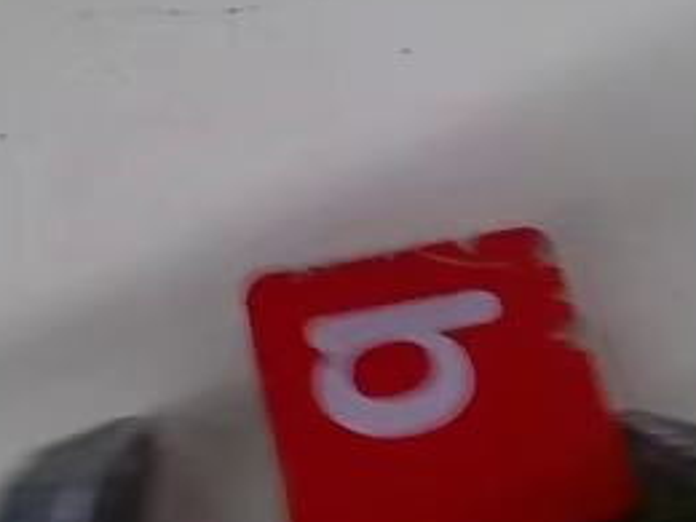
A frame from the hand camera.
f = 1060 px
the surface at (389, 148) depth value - 13cm
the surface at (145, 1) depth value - 14cm
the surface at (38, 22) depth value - 13cm
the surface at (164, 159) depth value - 12cm
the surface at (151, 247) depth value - 12cm
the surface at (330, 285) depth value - 10cm
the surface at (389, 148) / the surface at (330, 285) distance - 3cm
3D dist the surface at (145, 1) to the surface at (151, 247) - 4cm
